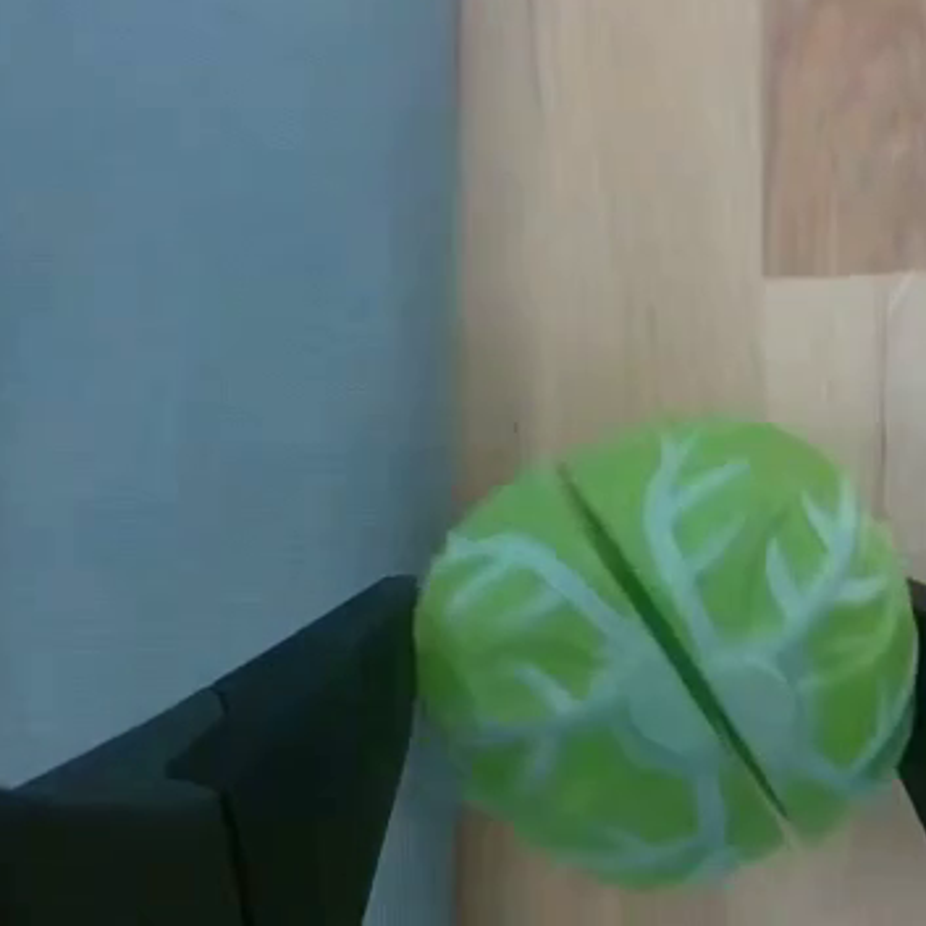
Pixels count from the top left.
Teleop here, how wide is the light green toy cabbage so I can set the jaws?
Close to 48mm.

